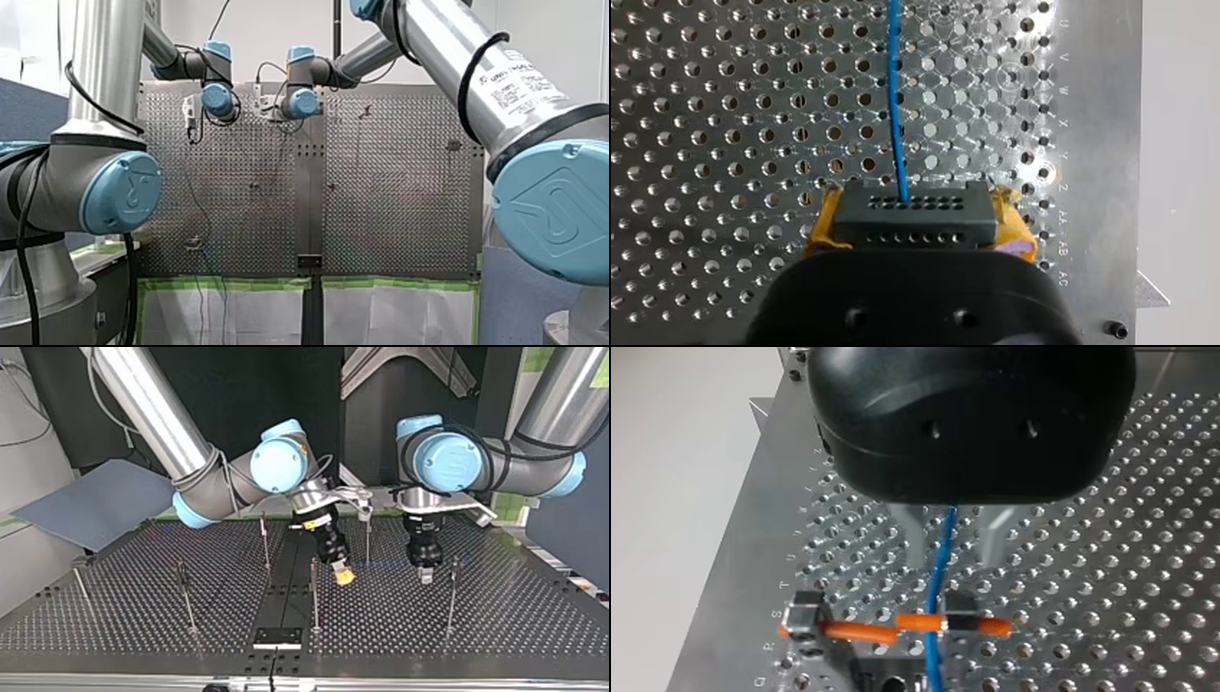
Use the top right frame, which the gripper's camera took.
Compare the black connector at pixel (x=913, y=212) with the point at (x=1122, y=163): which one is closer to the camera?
Looks like the black connector at pixel (x=913, y=212).
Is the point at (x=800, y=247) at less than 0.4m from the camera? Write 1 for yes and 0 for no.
1
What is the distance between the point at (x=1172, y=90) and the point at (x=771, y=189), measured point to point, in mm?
About 274mm apart.
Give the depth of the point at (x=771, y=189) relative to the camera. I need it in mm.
The camera is 280mm from the point at (x=771, y=189).
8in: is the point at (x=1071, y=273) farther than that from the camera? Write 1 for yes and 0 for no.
1
